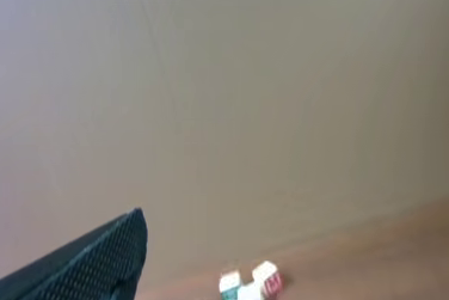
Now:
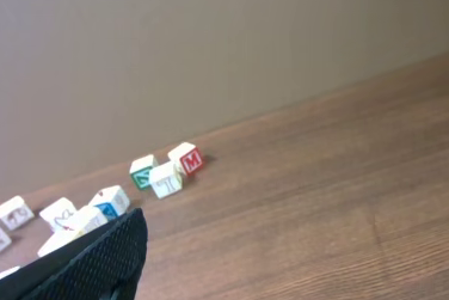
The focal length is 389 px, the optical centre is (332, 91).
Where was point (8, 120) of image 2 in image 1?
hidden
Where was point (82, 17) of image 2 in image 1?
[189, 148]
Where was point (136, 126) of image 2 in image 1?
[221, 240]
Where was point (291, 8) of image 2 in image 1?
[363, 142]
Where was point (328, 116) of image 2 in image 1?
[396, 244]
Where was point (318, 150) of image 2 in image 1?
[389, 282]
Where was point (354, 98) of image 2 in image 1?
[418, 225]
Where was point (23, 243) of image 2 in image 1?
out of view
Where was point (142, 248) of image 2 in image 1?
on the gripper
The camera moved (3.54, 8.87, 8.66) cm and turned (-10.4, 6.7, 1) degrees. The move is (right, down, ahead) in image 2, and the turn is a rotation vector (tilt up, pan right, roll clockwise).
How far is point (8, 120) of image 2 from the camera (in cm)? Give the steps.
In image 1: hidden, so can't triangulate
Estimated depth ≈ 57.4 cm
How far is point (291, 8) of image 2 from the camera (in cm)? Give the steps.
In image 1: (363, 142)
Lens distortion: small
Without the rotation = (363, 142) rotated by (10.4, -6.7, -1) degrees = (318, 71)
Shift in y = 71 - 8 = 63 px
Pixels from centre = 71 - 91 = -20 px
Depth = (focal length * move down - pixels from centre * move ahead) / shift = (389 * 8.87 - (-20) * 8.66) / 63 = (3450.43 - (-173.2)) / 63 = 3623.63 / 63 = 57.5 cm
